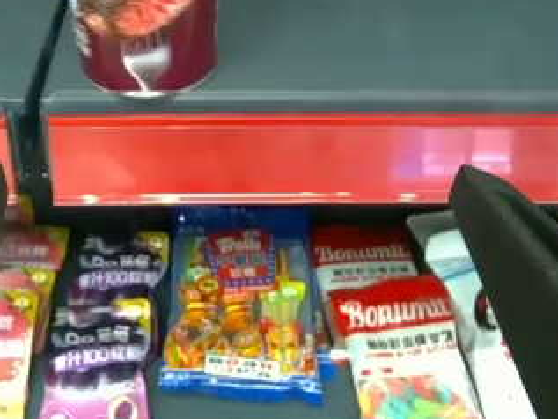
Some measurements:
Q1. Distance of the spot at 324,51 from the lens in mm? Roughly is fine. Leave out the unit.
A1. 278

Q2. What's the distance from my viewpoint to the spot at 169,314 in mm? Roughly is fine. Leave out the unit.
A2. 614

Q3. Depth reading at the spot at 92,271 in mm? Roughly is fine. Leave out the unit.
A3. 634

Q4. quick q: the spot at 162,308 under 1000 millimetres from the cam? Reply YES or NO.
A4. YES.

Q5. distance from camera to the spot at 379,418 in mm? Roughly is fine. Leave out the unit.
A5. 573

